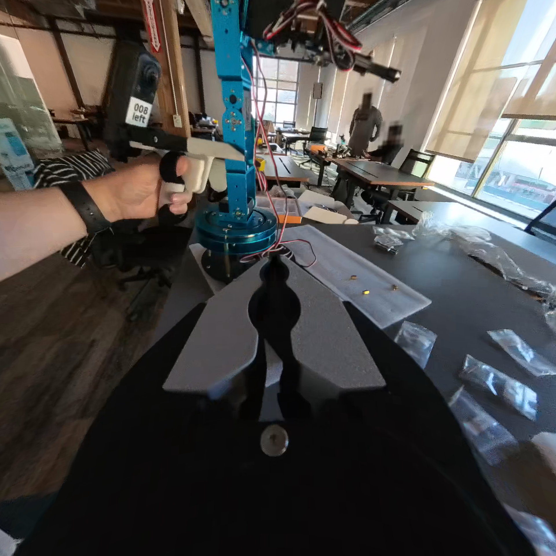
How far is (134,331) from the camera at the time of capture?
1571mm

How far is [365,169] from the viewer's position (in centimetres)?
292.3

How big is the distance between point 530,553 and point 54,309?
7.640ft

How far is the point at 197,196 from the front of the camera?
11.745 ft

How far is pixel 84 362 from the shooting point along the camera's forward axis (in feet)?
4.459

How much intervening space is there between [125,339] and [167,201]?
153.6 cm

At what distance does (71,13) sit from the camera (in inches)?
168.33

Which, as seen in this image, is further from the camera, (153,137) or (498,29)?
(498,29)

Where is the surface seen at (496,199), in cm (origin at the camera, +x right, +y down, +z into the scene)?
(315.1, -113.0, 336.5)

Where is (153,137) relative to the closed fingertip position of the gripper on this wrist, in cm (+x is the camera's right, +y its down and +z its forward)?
(-13.7, -14.3, 10.6)

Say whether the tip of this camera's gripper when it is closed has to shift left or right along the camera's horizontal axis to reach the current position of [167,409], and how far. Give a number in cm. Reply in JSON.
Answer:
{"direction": "left", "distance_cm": 2.7}

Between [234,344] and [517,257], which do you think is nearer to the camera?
[234,344]

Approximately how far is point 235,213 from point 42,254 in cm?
22.1

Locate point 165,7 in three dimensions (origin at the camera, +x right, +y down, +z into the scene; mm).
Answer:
(-1114, -2683, 2315)

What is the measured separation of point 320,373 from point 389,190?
3.191m

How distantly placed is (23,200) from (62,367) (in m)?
1.569

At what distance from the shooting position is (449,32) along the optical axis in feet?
12.022

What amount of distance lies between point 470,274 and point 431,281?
3.83 inches

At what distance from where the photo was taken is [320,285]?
0.347 ft

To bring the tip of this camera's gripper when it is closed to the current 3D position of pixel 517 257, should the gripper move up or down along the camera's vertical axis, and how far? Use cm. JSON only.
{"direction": "up", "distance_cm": 3.1}

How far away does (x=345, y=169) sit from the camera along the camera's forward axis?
2899mm

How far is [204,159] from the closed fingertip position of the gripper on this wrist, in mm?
187

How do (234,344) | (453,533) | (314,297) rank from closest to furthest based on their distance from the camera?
(453,533) → (234,344) → (314,297)

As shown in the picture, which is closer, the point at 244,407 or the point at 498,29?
the point at 244,407

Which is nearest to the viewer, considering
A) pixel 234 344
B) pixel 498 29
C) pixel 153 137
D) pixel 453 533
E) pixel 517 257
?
pixel 453 533

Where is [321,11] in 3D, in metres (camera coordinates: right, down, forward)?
(0.038, -0.232, 0.203)

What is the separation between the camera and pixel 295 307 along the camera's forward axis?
0.319ft
